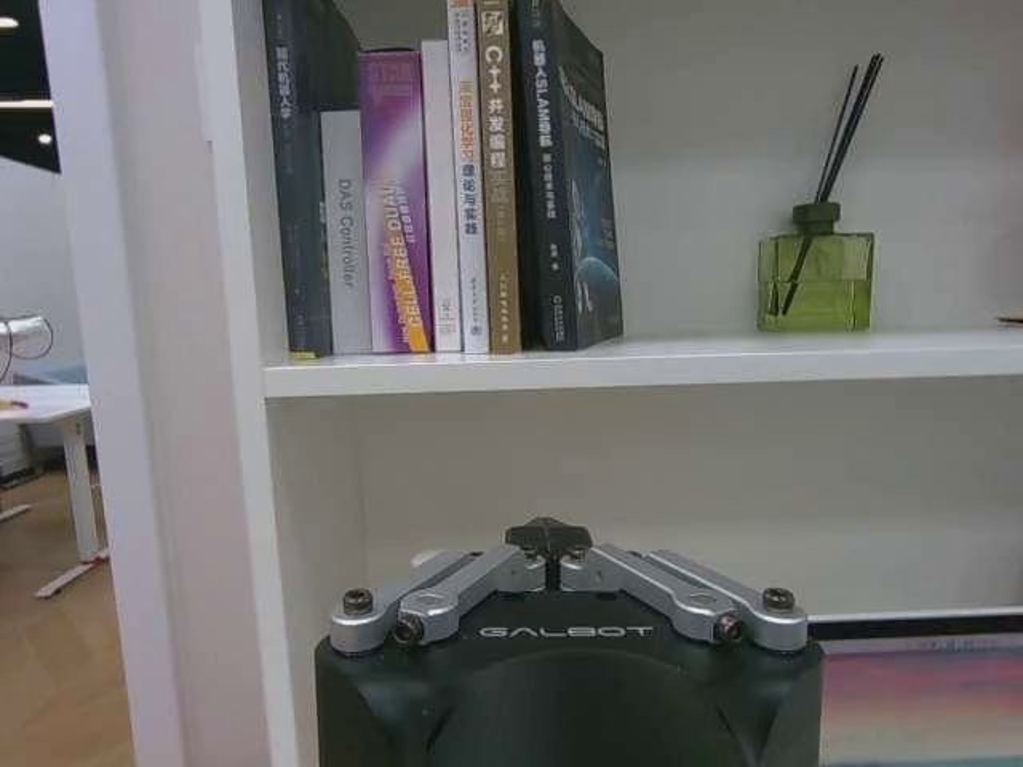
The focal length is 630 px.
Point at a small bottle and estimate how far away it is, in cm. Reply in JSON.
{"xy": [819, 294], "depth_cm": 59.1}
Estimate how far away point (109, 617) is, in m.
2.35
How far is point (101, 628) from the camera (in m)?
2.29
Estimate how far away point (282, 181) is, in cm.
41.5
